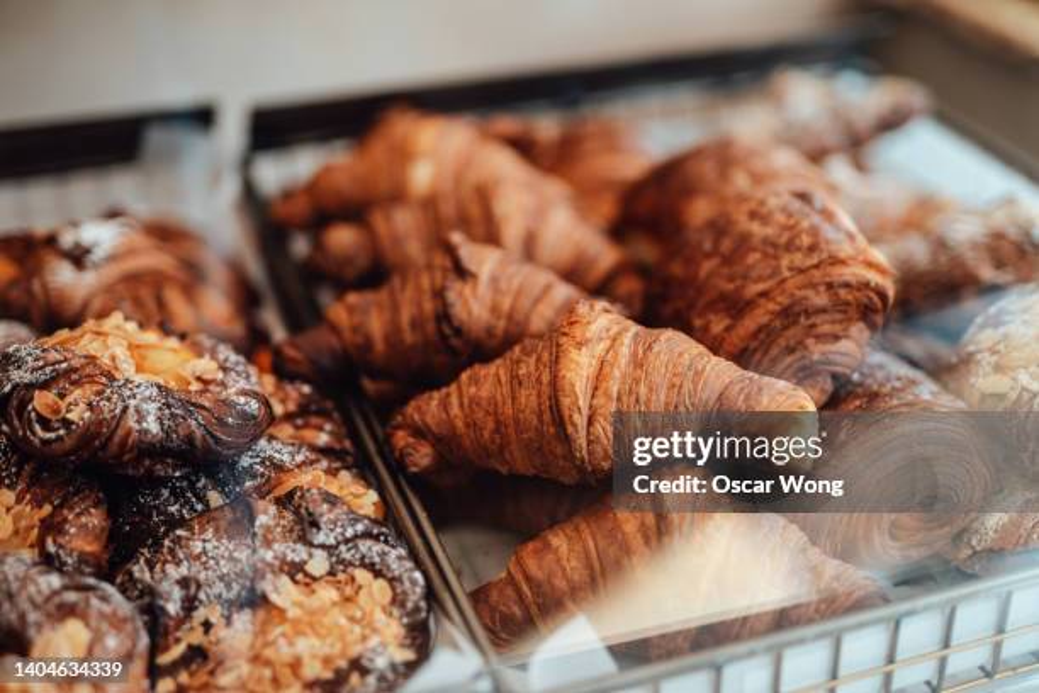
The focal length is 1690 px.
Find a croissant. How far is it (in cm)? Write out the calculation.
Location: (572, 400)
Edge pixels: (389, 437), (803, 393)
Size in pixels = √((803 − 389)² + (437 − 393)²) = 416 px
Physical size ≈ 15.0 cm
Distance from the camera = focal length × physical size / size in pixels = 1690 × 15.0 / 416 = 60.9 cm
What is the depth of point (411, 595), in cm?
57.8
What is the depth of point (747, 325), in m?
0.65
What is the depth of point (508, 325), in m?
0.67
